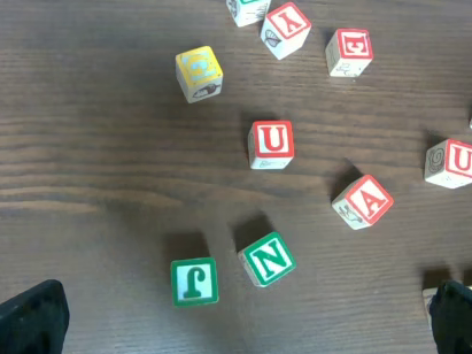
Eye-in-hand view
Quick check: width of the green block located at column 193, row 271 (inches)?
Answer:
1.1in.
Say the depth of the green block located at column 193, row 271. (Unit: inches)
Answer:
10.0in.
